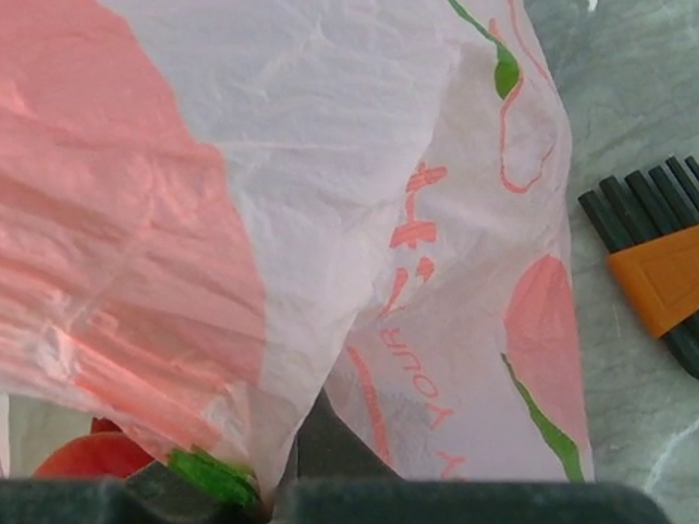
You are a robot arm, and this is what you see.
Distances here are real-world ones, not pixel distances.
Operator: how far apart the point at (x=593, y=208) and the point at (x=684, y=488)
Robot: 10.0 centimeters.
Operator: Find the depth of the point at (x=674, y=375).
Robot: 22.6 centimeters.
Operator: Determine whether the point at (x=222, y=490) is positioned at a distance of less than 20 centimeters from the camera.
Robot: Yes.
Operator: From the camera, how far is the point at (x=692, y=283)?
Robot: 21.8 centimeters.
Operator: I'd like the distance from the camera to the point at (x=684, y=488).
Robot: 22.1 centimeters.
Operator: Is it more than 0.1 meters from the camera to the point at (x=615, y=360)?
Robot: Yes.
